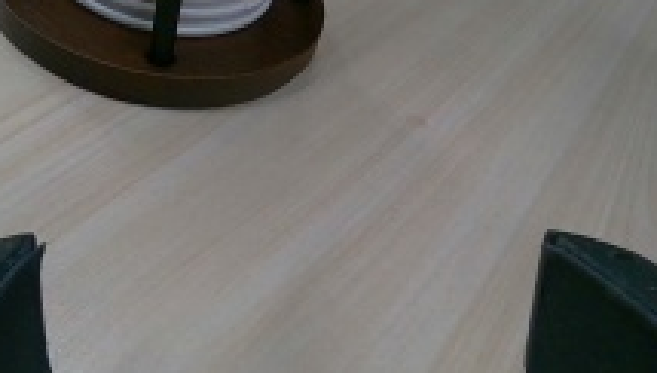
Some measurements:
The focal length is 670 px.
For this image, determine the depth of the surface at (496, 304).
0.176 m.
how far away is the surface at (527, 160) from the camera in this shot
0.227 m.
Along the camera's viewing axis, how much farther is the surface at (621, 221) than the surface at (108, 261)?
0.078 m.
The surface at (640, 319) vs the surface at (417, 154): is the first one farther from the camera?
No.
I want to know how far the surface at (236, 132) is from the camera.
0.188 m.
